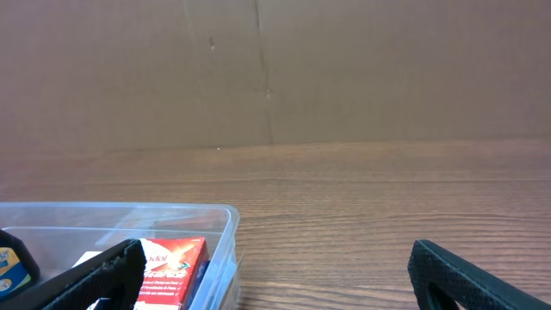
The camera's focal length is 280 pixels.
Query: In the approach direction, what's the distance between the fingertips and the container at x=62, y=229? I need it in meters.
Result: Approx. 0.186 meters.
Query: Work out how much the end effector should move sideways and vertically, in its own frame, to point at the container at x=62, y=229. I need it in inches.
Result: Left 9.8 inches and down 5.7 inches.
